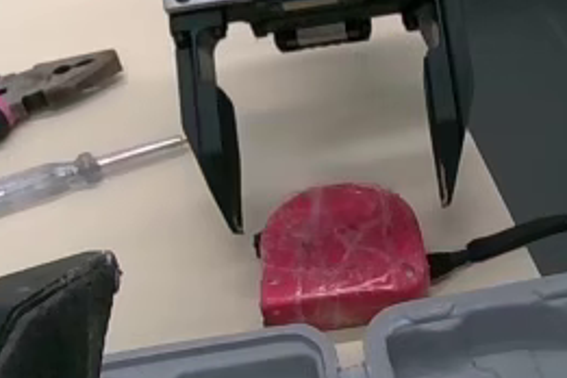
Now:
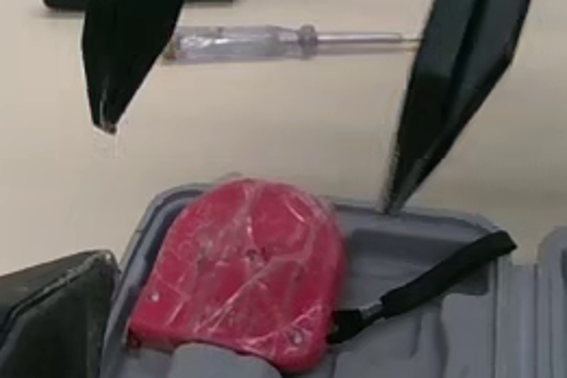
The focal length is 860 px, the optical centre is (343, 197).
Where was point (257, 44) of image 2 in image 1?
[36, 187]
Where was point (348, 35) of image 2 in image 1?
[128, 152]
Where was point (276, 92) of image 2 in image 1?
[69, 233]
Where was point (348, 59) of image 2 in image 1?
[136, 175]
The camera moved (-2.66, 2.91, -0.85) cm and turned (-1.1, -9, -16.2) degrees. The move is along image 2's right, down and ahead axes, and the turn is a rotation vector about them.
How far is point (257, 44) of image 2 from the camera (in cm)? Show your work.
Match in image 1: (36, 187)
Lens distortion: small
Without the rotation = (36, 187) rotated by (1.1, 9, 16.2) degrees = (196, 108)
Shift in y = 108 - 44 = 64 px
Pixels from centre = 108 - 197 = -89 px
Depth = (focal length · move down - pixels from centre · move ahead) / shift = (860 · 2.91 - (-89) · (-0.85)) / 64 = (2502.6 - 75.65) / 64 = 2426.95 / 64 = 37.9 cm
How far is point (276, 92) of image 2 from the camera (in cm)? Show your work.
Match in image 1: (69, 233)
Lens distortion: small
Without the rotation = (69, 233) rotated by (1.1, 9, 16.2) degrees = (213, 159)
Shift in y = 159 - 92 = 67 px
Pixels from centre = 159 - 197 = -38 px
Depth = (focal length · move down - pixels from centre · move ahead) / shift = (860 · 2.91 - (-38) · (-0.85)) / 67 = (2502.6 - 32.3) / 67 = 2470.3 / 67 = 36.9 cm
